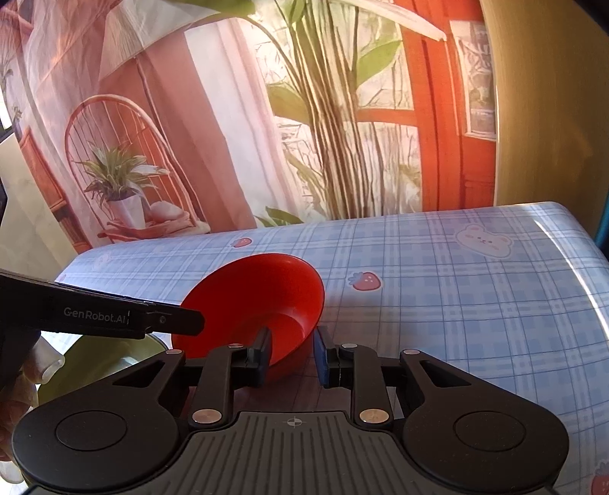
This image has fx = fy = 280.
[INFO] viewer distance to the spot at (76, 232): 79.9 centimeters.
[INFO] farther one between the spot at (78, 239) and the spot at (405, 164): The spot at (78, 239).
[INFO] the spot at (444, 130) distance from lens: 29.4 centimeters.
